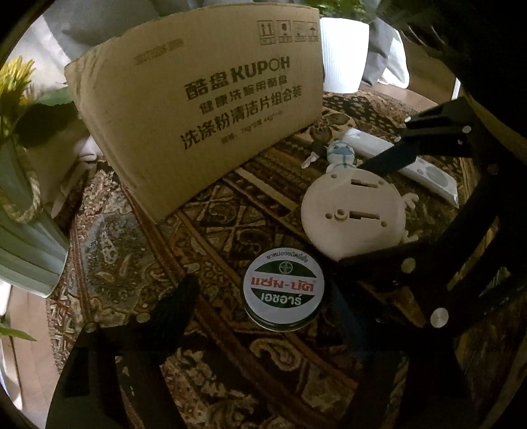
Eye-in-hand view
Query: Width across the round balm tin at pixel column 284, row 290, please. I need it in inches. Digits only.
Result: 1.7
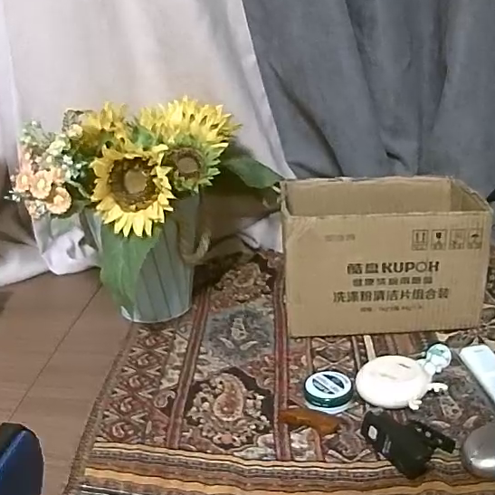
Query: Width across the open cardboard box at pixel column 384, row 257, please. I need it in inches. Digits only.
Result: 9.0
